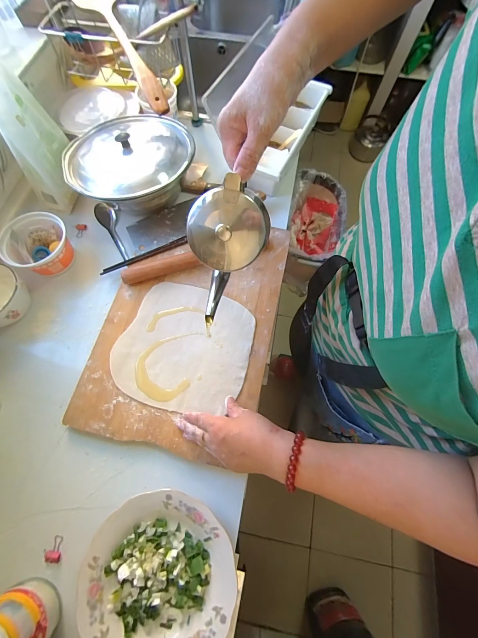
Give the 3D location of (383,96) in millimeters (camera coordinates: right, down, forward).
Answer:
(829, -1283, 1556)

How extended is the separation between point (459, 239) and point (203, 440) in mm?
359

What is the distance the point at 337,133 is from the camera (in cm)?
182.8

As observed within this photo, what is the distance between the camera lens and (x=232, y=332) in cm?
49.6

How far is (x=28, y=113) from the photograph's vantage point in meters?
0.487

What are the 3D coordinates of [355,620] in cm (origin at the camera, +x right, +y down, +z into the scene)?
(33.8, 87.2, 83.9)

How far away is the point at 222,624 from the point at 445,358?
41.8cm

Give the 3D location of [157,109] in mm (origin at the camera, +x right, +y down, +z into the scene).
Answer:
(-127, -329, 423)

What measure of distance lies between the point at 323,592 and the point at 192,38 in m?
1.932

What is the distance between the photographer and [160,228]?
575 mm

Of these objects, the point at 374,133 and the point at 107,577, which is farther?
the point at 374,133

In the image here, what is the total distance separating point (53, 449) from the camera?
1.470 feet

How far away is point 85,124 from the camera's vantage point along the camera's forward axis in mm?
618

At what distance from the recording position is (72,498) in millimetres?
424

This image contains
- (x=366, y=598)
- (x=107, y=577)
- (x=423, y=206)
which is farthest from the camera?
(x=366, y=598)

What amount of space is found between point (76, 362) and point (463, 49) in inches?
23.47

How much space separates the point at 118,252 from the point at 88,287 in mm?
91

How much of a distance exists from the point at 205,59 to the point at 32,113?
70.0 cm

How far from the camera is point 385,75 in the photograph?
1.439 meters

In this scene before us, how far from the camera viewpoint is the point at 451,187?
189 mm

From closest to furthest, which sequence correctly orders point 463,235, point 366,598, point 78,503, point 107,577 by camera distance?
1. point 463,235
2. point 107,577
3. point 78,503
4. point 366,598

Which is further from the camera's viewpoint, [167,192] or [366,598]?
[366,598]
